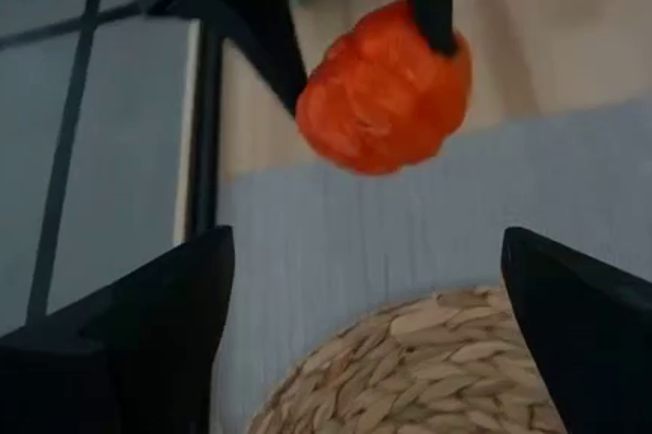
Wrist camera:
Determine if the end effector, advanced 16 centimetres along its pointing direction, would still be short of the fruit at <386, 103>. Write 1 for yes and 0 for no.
0
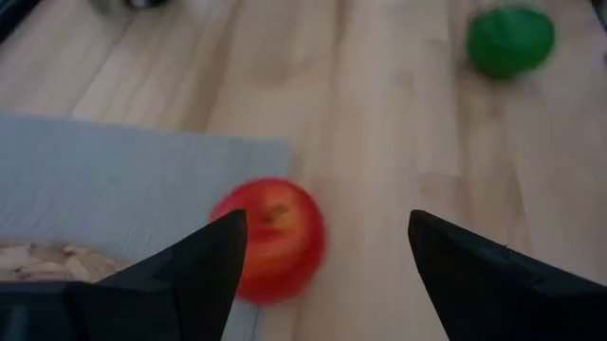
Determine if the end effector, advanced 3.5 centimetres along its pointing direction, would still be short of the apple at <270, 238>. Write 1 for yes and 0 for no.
1
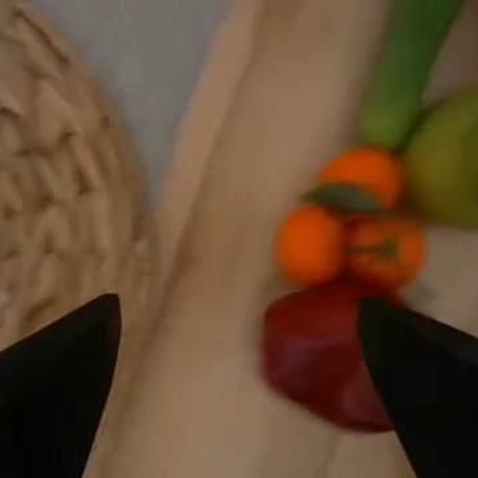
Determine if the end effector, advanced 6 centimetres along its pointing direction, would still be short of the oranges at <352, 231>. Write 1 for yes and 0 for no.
1
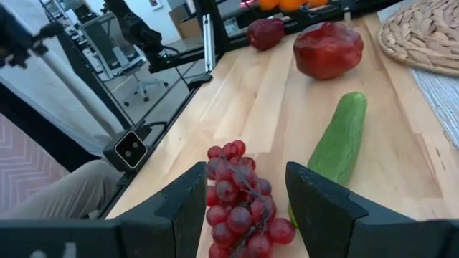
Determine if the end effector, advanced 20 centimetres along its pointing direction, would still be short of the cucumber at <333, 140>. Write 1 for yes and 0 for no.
0
